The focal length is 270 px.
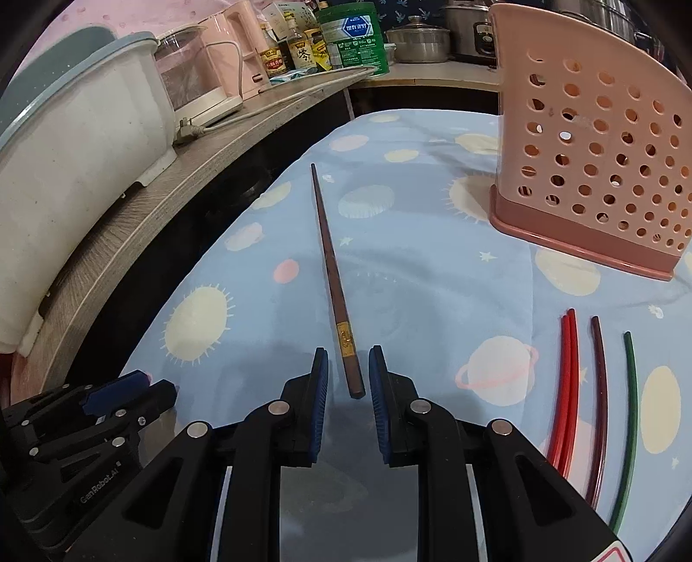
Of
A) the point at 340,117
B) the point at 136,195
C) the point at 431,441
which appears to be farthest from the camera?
the point at 340,117

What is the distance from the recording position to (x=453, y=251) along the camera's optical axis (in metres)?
0.155

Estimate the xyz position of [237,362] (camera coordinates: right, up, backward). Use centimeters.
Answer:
(-6.4, -4.2, -14.4)

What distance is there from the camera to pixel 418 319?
0.135 meters

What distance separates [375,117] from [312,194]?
0.216 m

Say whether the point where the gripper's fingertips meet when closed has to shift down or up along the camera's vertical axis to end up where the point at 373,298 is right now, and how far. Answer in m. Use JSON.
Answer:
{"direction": "up", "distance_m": 0.032}

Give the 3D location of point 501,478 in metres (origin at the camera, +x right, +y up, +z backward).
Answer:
(0.038, -0.047, -0.046)

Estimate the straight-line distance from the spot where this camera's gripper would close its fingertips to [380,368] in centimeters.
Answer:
3.3

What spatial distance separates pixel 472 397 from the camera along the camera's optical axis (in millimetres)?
104

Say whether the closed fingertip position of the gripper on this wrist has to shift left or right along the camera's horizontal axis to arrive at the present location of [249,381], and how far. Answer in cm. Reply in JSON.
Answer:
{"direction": "left", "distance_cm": 5.5}

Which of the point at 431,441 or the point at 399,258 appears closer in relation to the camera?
the point at 431,441

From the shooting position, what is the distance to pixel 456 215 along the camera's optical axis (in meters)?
0.173

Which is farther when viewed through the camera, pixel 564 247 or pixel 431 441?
pixel 564 247

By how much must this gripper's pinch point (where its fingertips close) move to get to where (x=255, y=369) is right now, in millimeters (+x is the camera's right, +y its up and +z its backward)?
(-52, -7, -9)

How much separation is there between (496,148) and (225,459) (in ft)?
1.060

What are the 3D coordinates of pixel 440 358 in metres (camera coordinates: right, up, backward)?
(0.044, -0.032, -0.119)

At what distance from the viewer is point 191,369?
14.7 centimetres

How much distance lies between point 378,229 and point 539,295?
0.113 metres

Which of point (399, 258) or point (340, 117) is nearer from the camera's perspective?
point (399, 258)

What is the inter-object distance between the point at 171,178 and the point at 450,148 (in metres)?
0.286

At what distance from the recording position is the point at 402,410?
0.078 metres

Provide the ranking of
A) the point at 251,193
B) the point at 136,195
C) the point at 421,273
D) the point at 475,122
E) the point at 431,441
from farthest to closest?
1. the point at 251,193
2. the point at 475,122
3. the point at 136,195
4. the point at 421,273
5. the point at 431,441

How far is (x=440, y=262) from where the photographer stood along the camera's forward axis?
0.500 ft

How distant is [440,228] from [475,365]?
0.095m

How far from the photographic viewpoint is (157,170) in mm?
237

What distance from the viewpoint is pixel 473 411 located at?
0.329 feet

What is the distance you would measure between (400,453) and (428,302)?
90 mm
